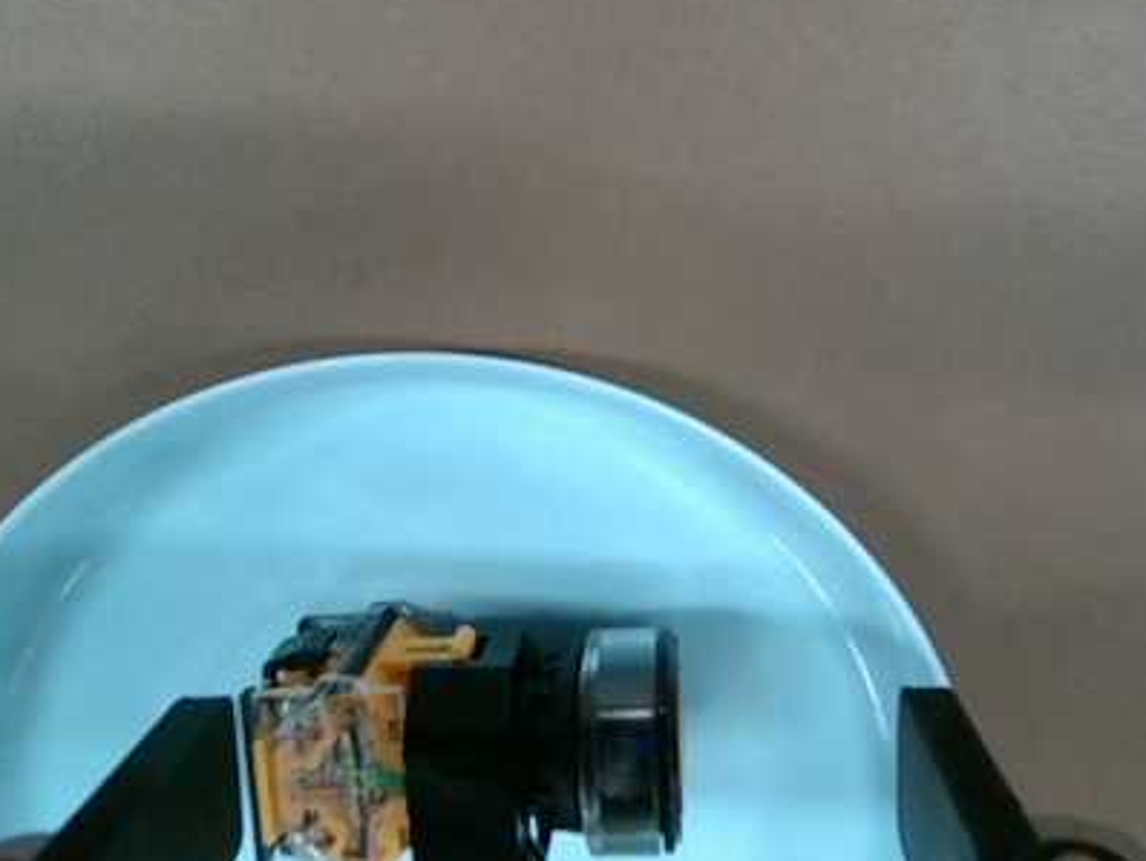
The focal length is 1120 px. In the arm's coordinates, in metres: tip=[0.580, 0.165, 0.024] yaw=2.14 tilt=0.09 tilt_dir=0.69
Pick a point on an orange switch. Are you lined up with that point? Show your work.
Orange switch: pixel (467, 758)
Spot straight below the gripper: (579, 672)
Offset right in the image ≈ -0.017 m
Offset up in the image ≈ -0.009 m
Image right, in the arm's axes = (cos(yaw), sin(yaw)) = (cos(2.14), sin(2.14)) = (-0.539, 0.842)
Image up, in the arm's axes = (-sin(yaw), cos(yaw)) = (-0.842, -0.539)
Move = offset right · image right + offset up · image up = -0.017 · (-0.539, 0.842) + (-0.009) · (-0.842, -0.539) = (0.017, -0.009) m
Target = tip + move = (0.580, 0.165) + (0.017, -0.009) = (0.597, 0.156) m
Distance to move = √(0.017² + (-0.009)²) = 0.019 m
Lined up (within 0.02 m)? 0.019 < 0.02, so yes
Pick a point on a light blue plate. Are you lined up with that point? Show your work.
Light blue plate: pixel (145, 542)
Spot straight below the gripper: (579, 672)
Offset right in the image ≈ -0.076 m
Offset up in the image ≈ 0.014 m
Image right, in the arm's axes = (cos(yaw), sin(yaw)) = (cos(2.14), sin(2.14)) = (-0.539, 0.842)
Image up, in the arm's axes = (-sin(yaw), cos(yaw)) = (-0.842, -0.539)
Move = offset right · image right + offset up · image up = -0.076 · (-0.539, 0.842) + 0.014 · (-0.842, -0.539) = (0.029, -0.072) m
Target = tip + move = (0.580, 0.165) + (0.029, -0.072) = (0.609, 0.093) m
Distance to move = √(0.029² + (-0.072)²) = 0.078 m
Lined up (within 0.02 m)? 0.078 ≥ 0.02, so no
